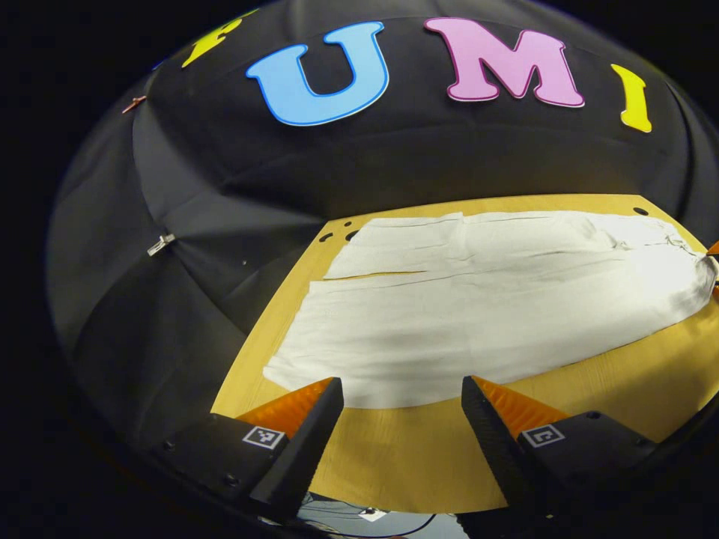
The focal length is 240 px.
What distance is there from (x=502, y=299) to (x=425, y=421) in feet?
0.667

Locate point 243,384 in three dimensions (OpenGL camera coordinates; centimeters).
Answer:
(-19.4, -20.1, -31.0)

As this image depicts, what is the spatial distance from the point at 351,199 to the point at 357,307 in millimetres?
381

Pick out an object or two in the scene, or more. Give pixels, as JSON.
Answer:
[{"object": "yellow wood-grain table", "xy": [403, 465]}]

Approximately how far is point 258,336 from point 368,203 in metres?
0.464

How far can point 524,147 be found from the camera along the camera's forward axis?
36.9 cm

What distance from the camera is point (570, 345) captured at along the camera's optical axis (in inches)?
6.83

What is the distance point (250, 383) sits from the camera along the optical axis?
308 millimetres

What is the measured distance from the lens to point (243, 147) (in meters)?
0.489

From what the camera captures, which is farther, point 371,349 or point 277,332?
point 277,332

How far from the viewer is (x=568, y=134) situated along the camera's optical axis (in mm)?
287

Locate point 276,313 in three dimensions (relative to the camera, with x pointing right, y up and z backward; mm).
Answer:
(-163, -94, -440)

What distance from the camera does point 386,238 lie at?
20.85 inches

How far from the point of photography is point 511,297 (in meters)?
0.272

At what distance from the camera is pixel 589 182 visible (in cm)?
36.0

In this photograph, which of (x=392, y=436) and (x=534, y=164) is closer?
(x=392, y=436)

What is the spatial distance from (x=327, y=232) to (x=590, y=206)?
0.723 m

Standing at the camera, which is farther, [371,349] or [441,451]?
[371,349]
